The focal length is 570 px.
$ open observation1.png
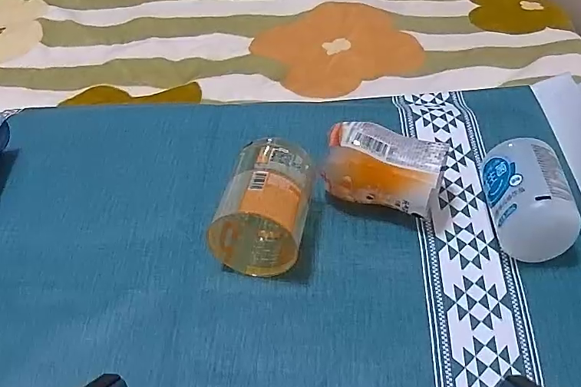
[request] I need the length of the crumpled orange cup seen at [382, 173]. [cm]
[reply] It measures roughly 8.0 centimetres.
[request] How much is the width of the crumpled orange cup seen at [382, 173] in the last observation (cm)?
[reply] I'd estimate 5.4 centimetres.
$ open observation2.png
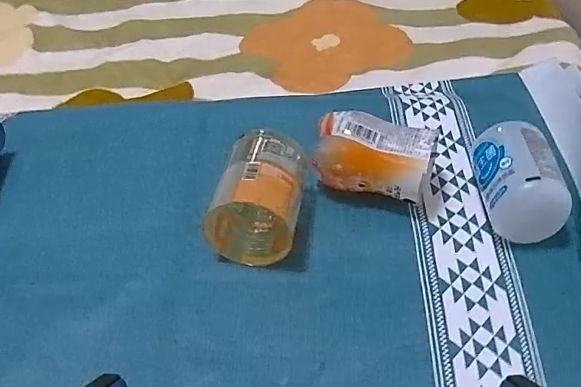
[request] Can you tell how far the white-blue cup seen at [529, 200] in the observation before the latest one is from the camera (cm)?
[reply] 36.0 centimetres from the camera.
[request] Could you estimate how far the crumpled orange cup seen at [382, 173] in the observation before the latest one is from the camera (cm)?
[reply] Estimated at 39.2 centimetres.
